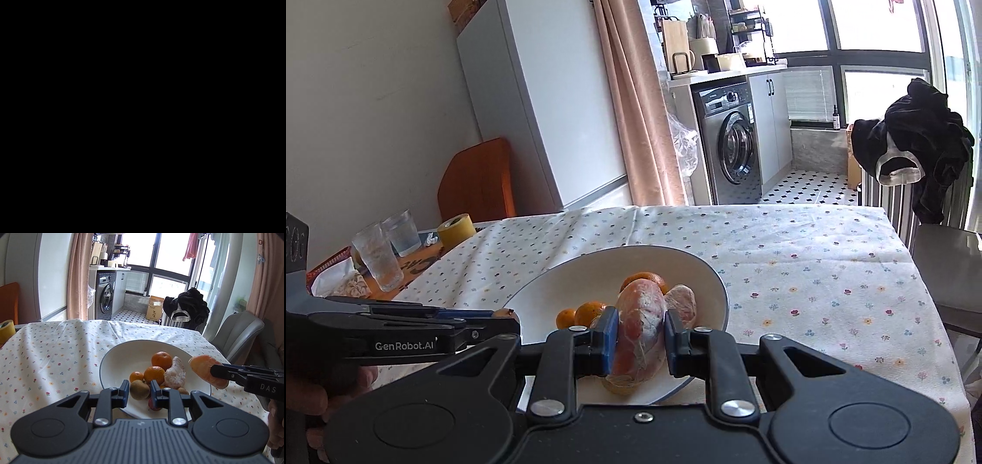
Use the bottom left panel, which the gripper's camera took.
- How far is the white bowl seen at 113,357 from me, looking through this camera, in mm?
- It's roughly 252 millimeters from the lens.
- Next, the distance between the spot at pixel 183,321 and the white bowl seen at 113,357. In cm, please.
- roughly 104.1 centimeters
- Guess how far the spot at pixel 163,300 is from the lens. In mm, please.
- Around 2400 millimeters.
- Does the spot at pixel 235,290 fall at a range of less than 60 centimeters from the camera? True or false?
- False.
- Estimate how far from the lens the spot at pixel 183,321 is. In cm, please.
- It's about 114.4 centimeters away.
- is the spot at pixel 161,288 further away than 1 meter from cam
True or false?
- True.
